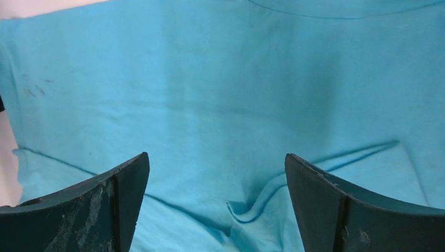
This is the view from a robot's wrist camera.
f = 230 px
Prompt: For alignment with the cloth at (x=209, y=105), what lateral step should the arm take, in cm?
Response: 0.8 to the left

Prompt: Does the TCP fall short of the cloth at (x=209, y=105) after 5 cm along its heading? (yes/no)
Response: yes

